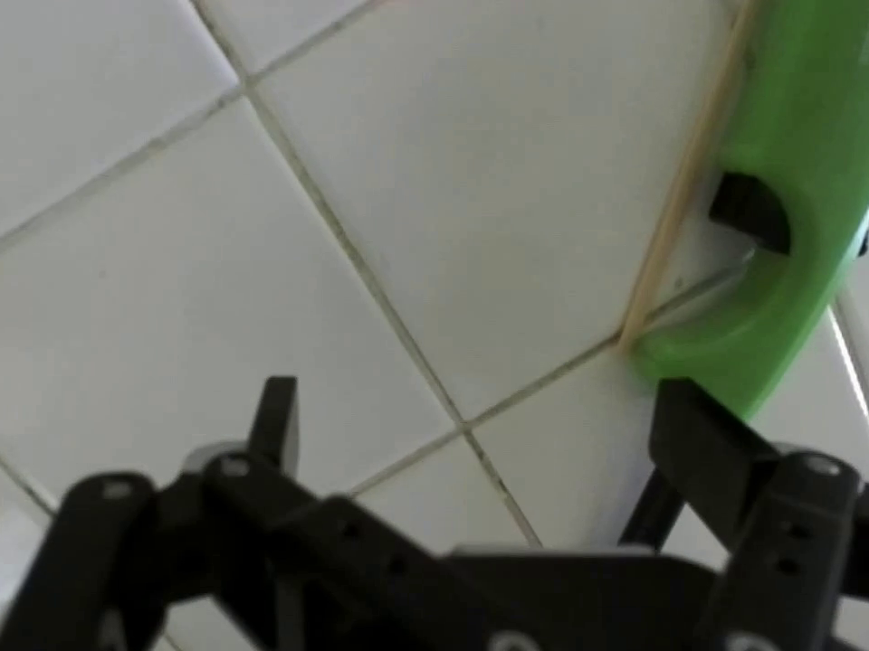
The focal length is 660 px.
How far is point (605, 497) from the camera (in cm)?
21.0
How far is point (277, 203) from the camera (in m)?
0.168
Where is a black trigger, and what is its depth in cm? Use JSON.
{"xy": [750, 213], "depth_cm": 17.1}
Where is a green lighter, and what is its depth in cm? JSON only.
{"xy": [813, 117], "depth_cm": 15.6}
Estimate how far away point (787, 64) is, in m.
0.158
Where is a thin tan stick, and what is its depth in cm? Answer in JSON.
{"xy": [683, 186], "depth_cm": 17.9}
